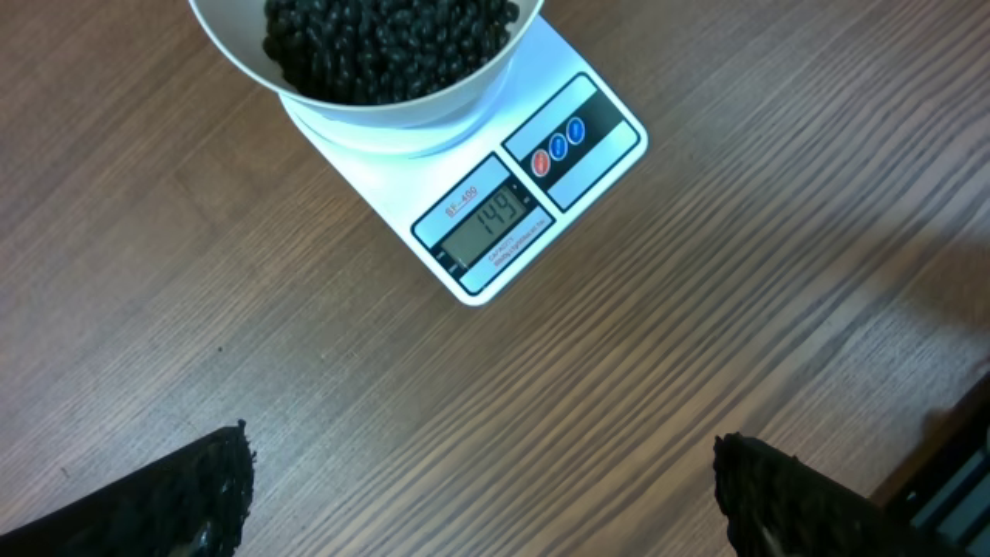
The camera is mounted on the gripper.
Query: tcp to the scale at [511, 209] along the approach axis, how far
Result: 21.2cm.
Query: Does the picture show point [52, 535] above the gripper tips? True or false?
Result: False.
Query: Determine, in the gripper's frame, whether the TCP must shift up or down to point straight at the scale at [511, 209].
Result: Down.
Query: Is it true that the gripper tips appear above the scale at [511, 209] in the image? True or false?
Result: False.
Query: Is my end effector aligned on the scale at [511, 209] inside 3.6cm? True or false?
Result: True.
